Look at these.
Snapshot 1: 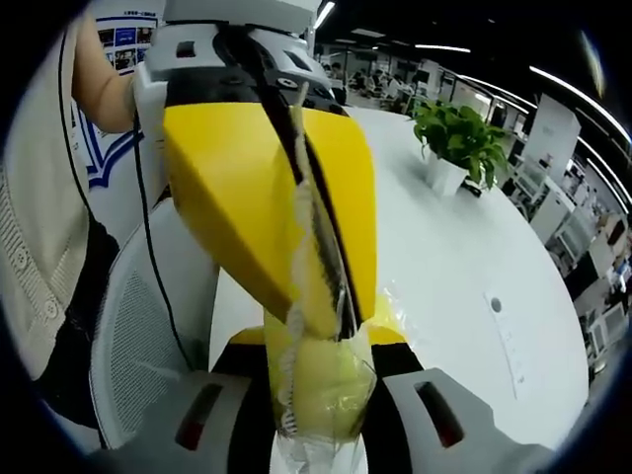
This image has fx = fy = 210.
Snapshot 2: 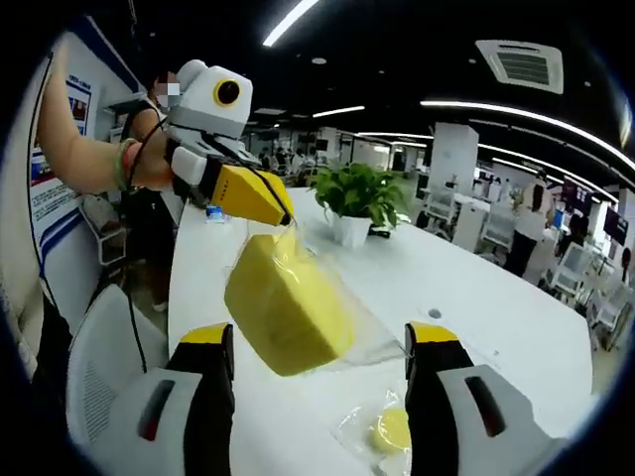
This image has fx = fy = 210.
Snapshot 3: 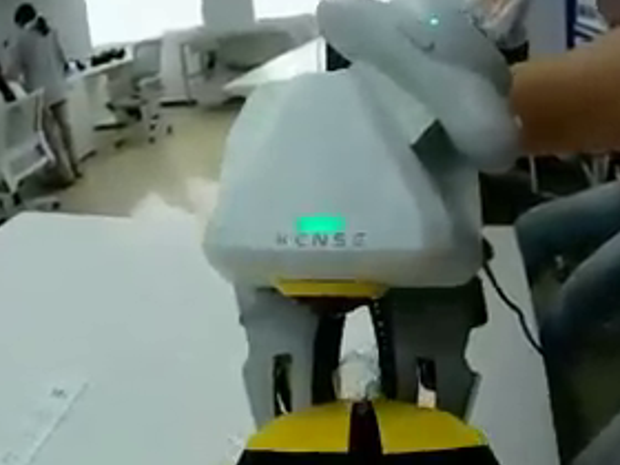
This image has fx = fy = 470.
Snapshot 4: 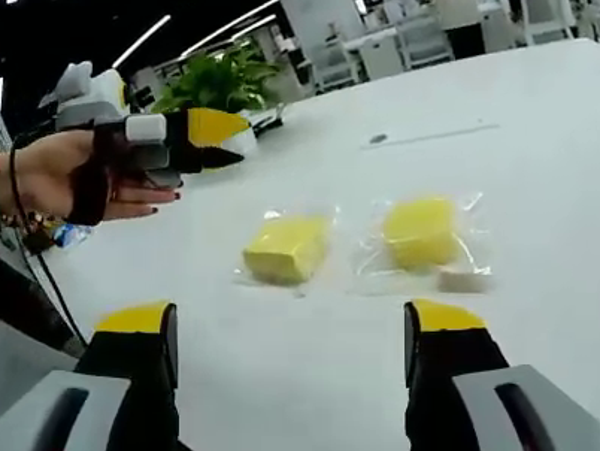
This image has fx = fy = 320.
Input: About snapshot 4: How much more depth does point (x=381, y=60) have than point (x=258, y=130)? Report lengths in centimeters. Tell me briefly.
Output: By about 177.0 cm.
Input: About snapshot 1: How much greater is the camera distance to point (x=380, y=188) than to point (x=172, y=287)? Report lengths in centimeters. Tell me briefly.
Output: Around 34.2 cm, I think.
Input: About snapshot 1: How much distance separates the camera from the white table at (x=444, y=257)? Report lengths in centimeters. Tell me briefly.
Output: Depth: 43.6 cm.
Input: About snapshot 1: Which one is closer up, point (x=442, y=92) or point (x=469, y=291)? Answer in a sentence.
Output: Point (x=469, y=291) is in front.
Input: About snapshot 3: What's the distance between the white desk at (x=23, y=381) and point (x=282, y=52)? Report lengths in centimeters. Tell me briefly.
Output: Estimated: 442.0 cm.
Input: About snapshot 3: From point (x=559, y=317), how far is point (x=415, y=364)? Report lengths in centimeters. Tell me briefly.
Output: Roughly 118.9 cm in a straight line.
